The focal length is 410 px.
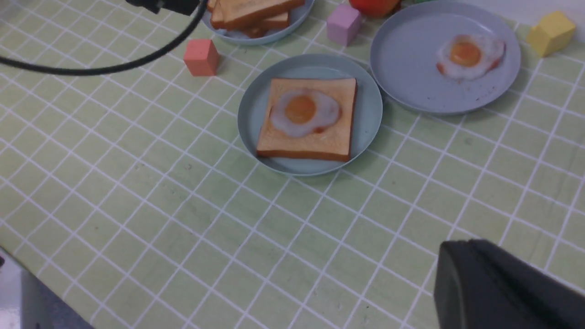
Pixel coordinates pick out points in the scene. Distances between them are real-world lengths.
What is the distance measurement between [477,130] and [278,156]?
0.244 m

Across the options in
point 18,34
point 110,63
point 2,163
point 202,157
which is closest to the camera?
point 202,157

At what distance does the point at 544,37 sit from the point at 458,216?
261 millimetres

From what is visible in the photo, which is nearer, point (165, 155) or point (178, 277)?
point (178, 277)

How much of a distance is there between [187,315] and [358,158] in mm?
266

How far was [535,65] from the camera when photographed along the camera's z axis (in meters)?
0.534

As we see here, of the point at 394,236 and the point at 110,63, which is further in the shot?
the point at 110,63

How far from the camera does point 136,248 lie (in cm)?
49.3

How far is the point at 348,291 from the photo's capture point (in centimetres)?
43.8

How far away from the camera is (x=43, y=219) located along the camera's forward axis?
0.528 metres

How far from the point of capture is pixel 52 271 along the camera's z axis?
49.4cm

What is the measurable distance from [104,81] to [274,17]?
10.76 inches

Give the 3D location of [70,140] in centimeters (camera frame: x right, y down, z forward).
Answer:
(-32.2, -4.4, 58.2)

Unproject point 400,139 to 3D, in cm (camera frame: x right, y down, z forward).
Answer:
(12.2, -4.0, 51.3)

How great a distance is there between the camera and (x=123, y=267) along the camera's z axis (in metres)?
0.483

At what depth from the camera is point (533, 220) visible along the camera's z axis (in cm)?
44.7

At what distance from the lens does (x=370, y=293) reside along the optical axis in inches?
17.12

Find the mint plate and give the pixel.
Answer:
(251, 105)
